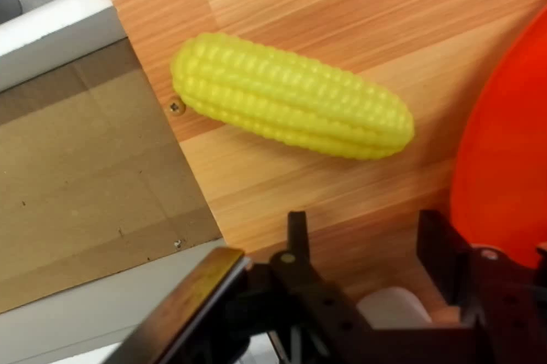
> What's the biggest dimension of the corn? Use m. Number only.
0.09
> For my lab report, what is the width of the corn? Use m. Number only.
0.03
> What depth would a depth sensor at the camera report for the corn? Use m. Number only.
0.14
